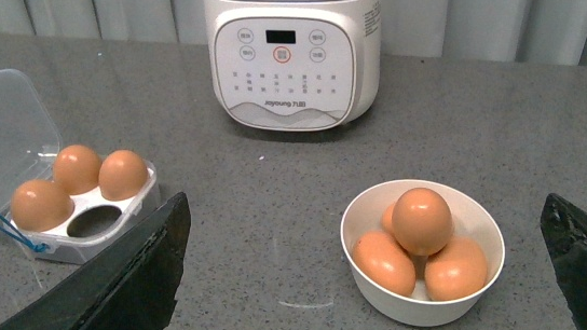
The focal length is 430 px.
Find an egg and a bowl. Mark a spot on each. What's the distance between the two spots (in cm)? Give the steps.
Egg: at (456, 270), depth ~ 30.4 cm
Bowl: at (413, 310), depth ~ 28.8 cm
Difference across the image ~ 4.0 cm
Depth difference = 30.4 - 28.8 = 1.6 cm
Distance = sqrt(difference across the image**2 + depth difference**2) = sqrt(4.0**2 + 1.6**2) = 4.3 cm
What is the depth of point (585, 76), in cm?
65.9
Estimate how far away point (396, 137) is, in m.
0.518
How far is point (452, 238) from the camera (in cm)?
33.2
